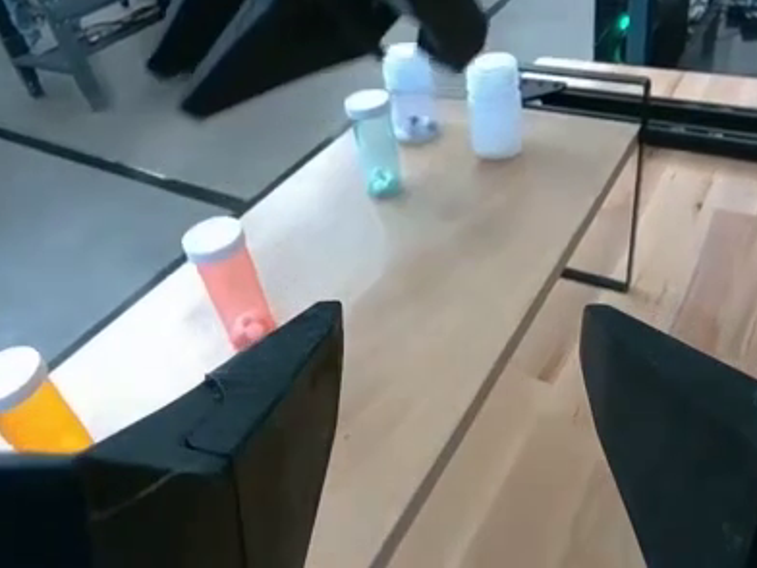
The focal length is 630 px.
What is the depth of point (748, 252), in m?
0.52
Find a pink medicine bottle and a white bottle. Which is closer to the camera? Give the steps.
Pink medicine bottle: at (213, 240), depth ≈ 27.7 cm
White bottle: at (493, 76), depth ≈ 38.7 cm
Compare the depths: 27.7 < 38.7
Closer: pink medicine bottle
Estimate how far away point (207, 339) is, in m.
0.32
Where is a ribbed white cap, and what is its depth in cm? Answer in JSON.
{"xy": [8, 377], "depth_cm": 22.1}
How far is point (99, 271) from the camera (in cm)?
207.5
